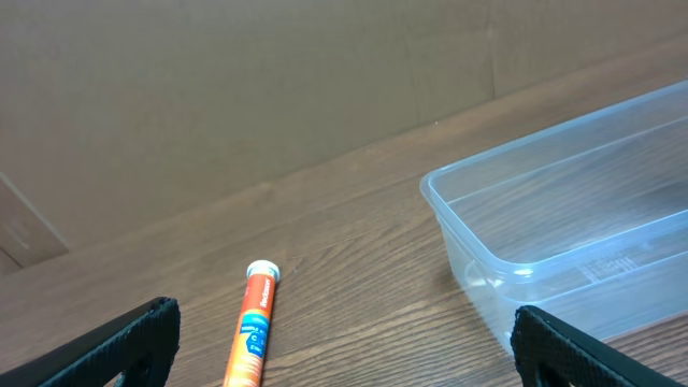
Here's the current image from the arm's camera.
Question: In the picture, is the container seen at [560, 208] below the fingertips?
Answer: No.

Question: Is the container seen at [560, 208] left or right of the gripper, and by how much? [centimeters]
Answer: Right by 21.4 cm.

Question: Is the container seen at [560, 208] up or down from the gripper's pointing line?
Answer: Down.

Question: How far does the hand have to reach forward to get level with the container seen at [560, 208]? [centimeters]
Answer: ~23.4 cm.

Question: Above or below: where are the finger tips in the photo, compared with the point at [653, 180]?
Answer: Below.

